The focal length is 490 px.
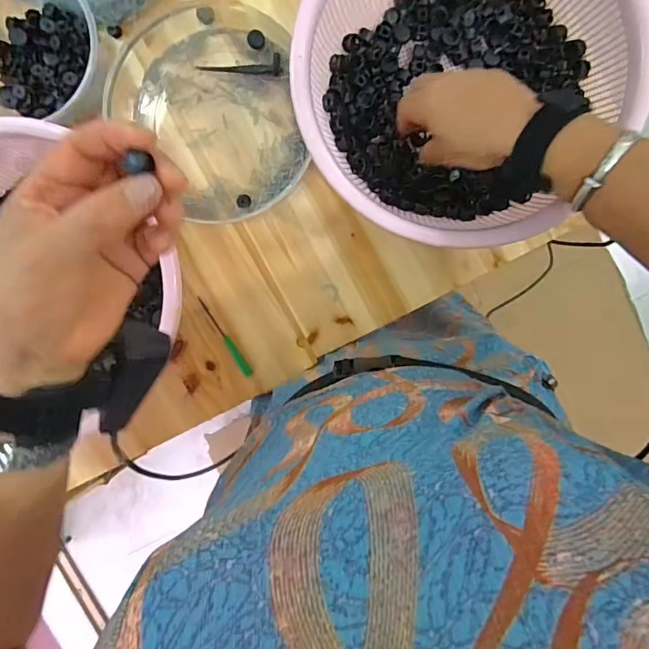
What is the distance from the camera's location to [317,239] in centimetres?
50.3

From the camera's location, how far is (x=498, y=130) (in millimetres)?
324

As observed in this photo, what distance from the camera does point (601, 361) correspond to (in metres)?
1.465

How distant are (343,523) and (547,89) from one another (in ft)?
1.412

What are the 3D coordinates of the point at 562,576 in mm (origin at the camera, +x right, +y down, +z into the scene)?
(75, 79, 162)

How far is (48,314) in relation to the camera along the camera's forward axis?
22.8 centimetres

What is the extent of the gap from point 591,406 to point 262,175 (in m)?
1.438

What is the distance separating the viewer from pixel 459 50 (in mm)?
443

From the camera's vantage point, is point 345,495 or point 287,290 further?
point 287,290

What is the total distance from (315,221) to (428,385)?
9.12 inches

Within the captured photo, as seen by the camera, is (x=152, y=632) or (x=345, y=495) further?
(x=345, y=495)

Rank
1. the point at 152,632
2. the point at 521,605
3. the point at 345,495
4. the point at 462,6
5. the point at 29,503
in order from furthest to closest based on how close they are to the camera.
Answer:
1. the point at 462,6
2. the point at 29,503
3. the point at 345,495
4. the point at 152,632
5. the point at 521,605

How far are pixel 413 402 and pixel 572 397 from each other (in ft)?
4.900

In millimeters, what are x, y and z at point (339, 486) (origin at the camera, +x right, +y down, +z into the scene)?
(7, 72, 227)

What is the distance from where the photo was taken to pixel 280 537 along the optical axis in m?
0.202

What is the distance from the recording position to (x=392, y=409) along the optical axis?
0.304 meters

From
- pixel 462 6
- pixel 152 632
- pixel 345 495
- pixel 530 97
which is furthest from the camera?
pixel 462 6

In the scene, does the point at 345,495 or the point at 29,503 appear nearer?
the point at 345,495

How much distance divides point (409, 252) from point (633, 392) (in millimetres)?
1222

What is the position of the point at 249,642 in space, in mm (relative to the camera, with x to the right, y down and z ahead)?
(-24, 103, 169)

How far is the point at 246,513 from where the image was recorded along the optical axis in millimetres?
219

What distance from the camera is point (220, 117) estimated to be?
1.576 ft

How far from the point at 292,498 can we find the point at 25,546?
17.0cm
